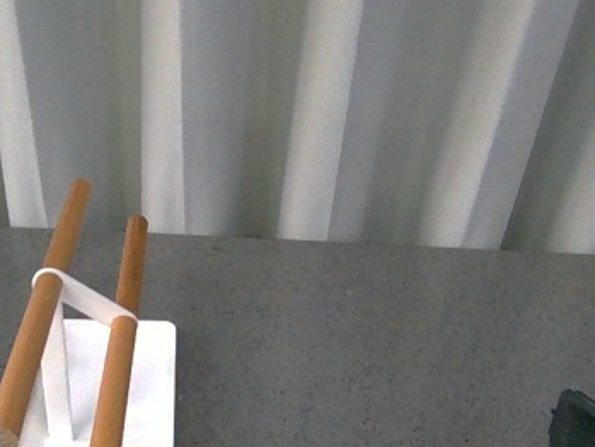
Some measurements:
distance camera the spot at pixel [582, 379] approx. 564 mm
The spot at pixel [427, 343] closer than the spot at pixel [565, 133]? (yes/no) yes
300 mm: is the spot at pixel [306, 120] farther than that from the camera? (yes/no) yes
Estimate the camera's range to the spot at pixel [241, 159]. approx. 686 mm
What's the depth of the spot at pixel [510, 302] in this frame? approx. 656 mm
Estimate the distance from the camera to the spot at pixel [469, 16]. approx. 646 mm
In the actual world, the spot at pixel [241, 159] is how far from the spot at pixel [582, 379]? approx. 360 mm
What's the 3D distance the spot at pixel [306, 120] to the spot at pixel [565, 133]? approx. 263 mm
